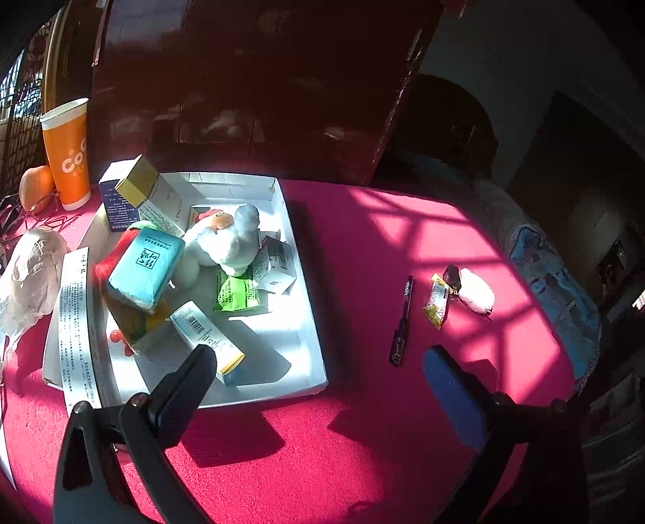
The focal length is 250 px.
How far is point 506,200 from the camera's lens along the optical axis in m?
1.342

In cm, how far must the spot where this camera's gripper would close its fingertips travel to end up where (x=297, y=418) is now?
10.9

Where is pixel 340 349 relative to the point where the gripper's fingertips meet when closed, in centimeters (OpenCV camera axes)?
(2.1, 4.4, 11.4)

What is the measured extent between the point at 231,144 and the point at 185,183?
0.107m

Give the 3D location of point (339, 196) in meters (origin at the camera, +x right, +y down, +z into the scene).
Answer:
(0.035, -0.140, 0.446)

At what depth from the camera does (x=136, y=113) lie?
0.247 metres

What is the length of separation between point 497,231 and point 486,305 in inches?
46.58

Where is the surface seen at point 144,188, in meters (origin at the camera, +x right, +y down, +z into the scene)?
(-0.179, -0.086, 0.196)

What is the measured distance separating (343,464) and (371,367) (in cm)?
10.5

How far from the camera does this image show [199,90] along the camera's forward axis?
10.45 inches

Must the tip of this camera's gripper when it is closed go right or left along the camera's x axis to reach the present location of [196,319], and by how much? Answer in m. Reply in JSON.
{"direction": "left", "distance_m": 0.099}

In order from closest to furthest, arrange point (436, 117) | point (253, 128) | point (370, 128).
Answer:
point (253, 128) → point (370, 128) → point (436, 117)

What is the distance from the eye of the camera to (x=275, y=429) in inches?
6.92

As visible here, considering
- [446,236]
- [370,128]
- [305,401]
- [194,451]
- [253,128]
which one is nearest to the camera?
[194,451]

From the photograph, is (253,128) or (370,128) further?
(370,128)

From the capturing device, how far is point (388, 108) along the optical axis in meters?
0.377

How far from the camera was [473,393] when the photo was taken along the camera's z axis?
6.7 centimetres

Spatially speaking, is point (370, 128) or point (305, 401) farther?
point (370, 128)

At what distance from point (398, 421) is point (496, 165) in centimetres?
339.1

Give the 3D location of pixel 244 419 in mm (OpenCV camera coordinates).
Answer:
(-63, 122, 174)

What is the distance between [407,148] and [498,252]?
1561mm

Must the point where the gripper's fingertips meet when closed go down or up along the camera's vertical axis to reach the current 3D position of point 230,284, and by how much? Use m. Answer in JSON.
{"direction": "up", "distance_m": 0.022}

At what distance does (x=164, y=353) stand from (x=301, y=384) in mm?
129

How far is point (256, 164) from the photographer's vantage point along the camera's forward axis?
40.5 cm

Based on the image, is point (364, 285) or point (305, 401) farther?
point (364, 285)

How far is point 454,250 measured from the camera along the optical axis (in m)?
0.444

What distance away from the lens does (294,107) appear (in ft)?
1.113
